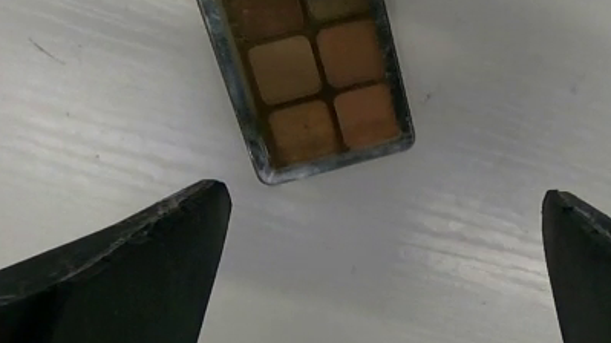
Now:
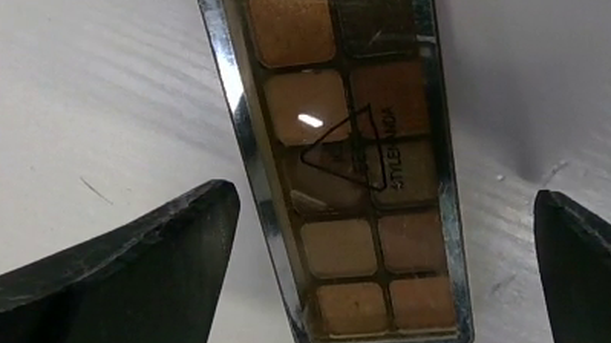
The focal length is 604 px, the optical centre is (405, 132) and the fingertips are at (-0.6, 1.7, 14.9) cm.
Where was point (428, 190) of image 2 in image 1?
out of view
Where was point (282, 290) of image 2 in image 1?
[238, 117]
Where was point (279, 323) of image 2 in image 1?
[237, 150]
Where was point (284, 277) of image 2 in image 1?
[237, 106]
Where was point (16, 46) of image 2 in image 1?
out of view
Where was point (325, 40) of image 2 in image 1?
out of view
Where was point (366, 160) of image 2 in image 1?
out of view
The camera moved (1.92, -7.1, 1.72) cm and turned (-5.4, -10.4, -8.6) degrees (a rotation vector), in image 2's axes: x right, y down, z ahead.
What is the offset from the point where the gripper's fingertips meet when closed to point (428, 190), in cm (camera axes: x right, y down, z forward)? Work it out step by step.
In image 1: out of view, so can't triangulate
Depth by eye ≈ 15.6 cm
Right of the camera = (x − centre x) × depth ÷ focal length = (428 − 405) × 15.6 ÷ 604 = 0.6 cm
Down from the camera = (y − centre y) × depth ÷ focal length = (190 − 132) × 15.6 ÷ 604 = 1.5 cm
From the fingertips = (right, down, depth) − fingertips = (0.6, 1.5, 15.6) − (-0.6, 1.7, 14.9) = (1.2, -0.2, 0.7) cm
Between the fingers? maybe
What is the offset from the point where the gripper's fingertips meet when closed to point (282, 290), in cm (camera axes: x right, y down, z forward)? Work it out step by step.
In image 1: (238, 117)
Lens distortion: small
Corrected for the turn = (238, 117) rotated by (5.4, 10.4, 8.6) degrees = (359, 45)
Disparity in y = 45 − 290 = -245 px
Pixels from centre = 45 − 132 = -87 px
Depth = (focal length × move down − pixels from centre × move ahead) ÷ disparity = (604 × (-7.1) − (-87) × 1.72) ÷ (-245) = (-4288.4 − (-149.64)) ÷ (-245) = -4138.76 ÷ (-245) = 16.9 cm
Right of the camera = (x − centre x) × depth ÷ focal length = (282 − 405) × 16.9 ÷ 604 = -3.4 cm
Down from the camera = (y − centre y) × depth ÷ focal length = (290 − 132) × 16.9 ÷ 604 = 4.4 cm
From the fingertips = (right, down, depth) − fingertips = (-3.4, 4.4, 16.9) − (-0.6, 1.7, 14.9) = (-2.8, 2.7, 2.0) cm
Between the fingers? no
